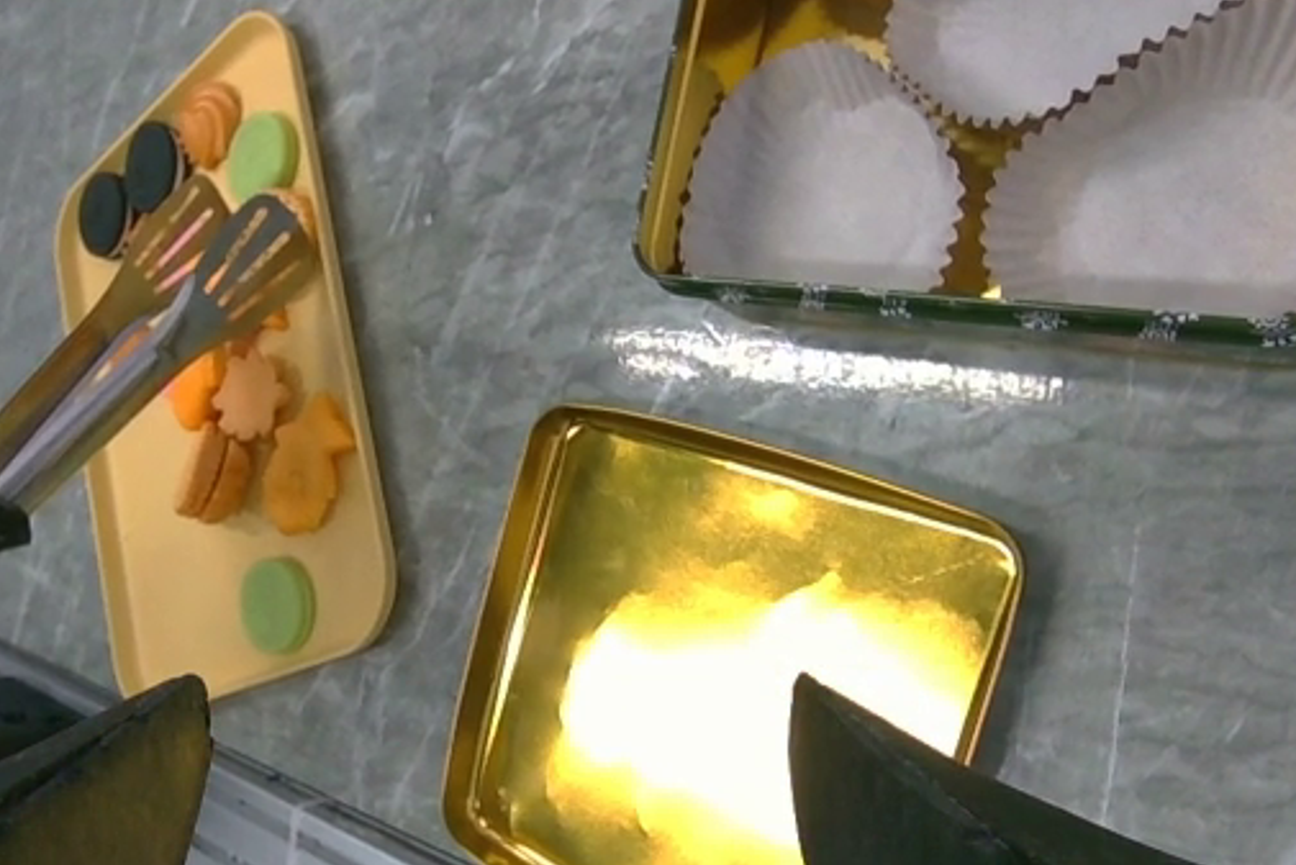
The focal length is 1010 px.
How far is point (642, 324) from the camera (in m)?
0.35
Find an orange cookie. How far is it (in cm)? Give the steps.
Location: (255, 391)
Edges: (231, 436), (269, 360)
Size in the image = sqrt((269 - 231)^2 + (436 - 360)^2) = 85 px
True size ≈ 4.0 cm
Depth = focal length * true size / size in the image = 1010 * 4.0 / 85 = 47.5 cm
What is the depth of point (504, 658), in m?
0.39
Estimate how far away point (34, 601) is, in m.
0.64
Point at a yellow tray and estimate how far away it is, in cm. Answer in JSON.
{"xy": [689, 568], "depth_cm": 33.9}
